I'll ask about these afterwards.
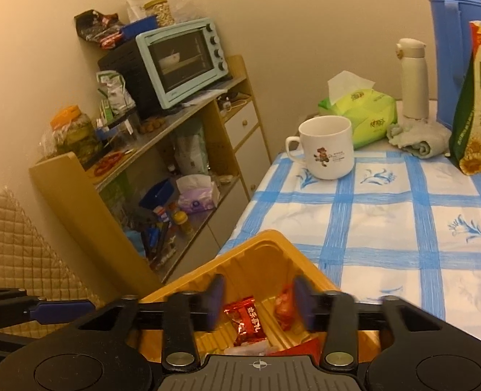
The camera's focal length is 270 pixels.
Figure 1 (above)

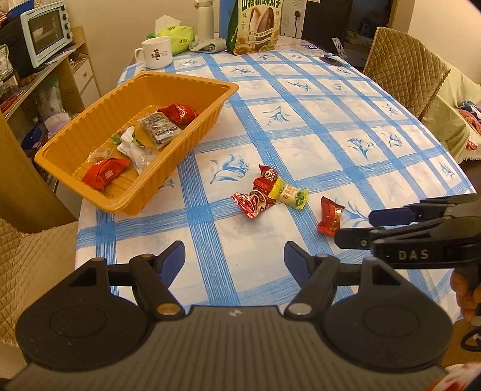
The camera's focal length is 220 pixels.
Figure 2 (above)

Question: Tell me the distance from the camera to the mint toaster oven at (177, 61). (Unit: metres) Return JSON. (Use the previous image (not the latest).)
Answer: {"estimate_m": 0.939}

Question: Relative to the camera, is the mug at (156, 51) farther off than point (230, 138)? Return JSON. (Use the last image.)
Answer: {"estimate": true}

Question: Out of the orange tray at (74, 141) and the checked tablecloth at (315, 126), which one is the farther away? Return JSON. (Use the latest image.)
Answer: {"estimate": "checked tablecloth"}

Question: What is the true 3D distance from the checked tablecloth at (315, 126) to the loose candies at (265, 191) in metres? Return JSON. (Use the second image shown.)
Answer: {"estimate_m": 0.193}

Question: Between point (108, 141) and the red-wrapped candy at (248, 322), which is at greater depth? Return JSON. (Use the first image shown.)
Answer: {"estimate": "point (108, 141)"}

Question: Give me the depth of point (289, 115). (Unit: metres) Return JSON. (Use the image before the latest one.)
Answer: {"estimate_m": 1.238}

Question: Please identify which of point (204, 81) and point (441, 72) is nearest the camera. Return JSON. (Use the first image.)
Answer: {"estimate": "point (441, 72)"}

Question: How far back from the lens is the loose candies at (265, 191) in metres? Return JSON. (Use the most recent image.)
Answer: {"estimate_m": 0.271}

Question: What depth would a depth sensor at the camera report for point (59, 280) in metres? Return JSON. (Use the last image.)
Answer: {"estimate_m": 0.469}

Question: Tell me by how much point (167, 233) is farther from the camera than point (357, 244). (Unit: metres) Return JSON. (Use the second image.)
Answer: {"estimate_m": 0.079}

